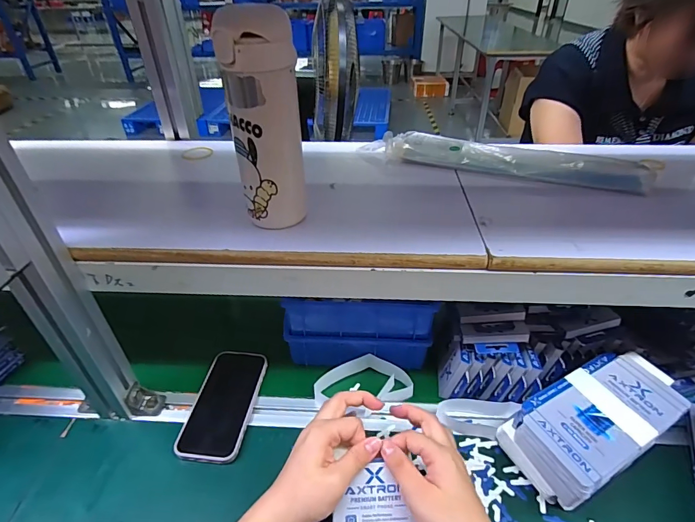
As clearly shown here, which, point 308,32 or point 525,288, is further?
point 308,32

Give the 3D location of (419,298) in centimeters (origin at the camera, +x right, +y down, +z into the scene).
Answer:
(9.1, 4.8, 50.3)

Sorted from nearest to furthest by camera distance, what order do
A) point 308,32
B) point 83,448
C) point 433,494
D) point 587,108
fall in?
point 433,494, point 83,448, point 587,108, point 308,32

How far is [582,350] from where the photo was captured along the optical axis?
1.635ft

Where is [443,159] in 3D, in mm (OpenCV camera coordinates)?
(130, -137, 531)

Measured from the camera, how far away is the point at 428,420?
403 mm

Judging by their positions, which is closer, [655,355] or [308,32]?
[655,355]

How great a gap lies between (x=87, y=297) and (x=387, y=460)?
1.135 feet

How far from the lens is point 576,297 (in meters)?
0.417

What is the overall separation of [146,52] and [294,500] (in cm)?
59.0

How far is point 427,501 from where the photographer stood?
1.075ft

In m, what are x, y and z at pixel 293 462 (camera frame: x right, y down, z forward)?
(-0.048, 0.181, 0.354)

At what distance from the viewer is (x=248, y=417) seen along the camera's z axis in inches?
19.28

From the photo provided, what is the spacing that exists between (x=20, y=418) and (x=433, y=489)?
1.675 ft

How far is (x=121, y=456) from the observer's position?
456 millimetres

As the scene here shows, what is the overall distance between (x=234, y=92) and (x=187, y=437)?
15.14 inches

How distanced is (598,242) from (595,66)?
25.03 inches

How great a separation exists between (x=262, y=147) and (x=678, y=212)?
50.2 cm

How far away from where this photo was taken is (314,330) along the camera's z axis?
0.515m

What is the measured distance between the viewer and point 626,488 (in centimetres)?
41.7

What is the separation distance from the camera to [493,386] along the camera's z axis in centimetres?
48.1

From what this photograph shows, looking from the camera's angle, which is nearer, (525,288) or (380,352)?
(525,288)

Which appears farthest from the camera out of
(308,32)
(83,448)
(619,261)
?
(308,32)
